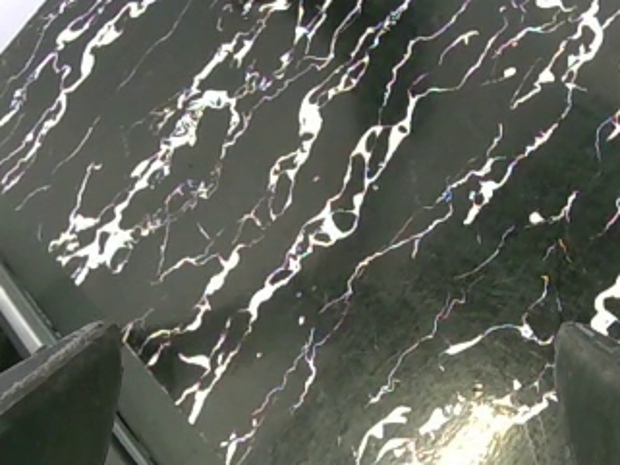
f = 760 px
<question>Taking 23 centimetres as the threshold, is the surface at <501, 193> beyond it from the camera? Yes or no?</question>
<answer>Yes</answer>
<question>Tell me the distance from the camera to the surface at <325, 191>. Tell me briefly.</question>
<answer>Estimated at 43.3 centimetres.</answer>
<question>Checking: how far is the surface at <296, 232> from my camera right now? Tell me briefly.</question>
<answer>The surface at <296, 232> sits about 43.0 centimetres away.</answer>
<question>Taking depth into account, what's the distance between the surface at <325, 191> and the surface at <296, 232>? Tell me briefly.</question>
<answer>Around 2.9 centimetres, point to point.</answer>
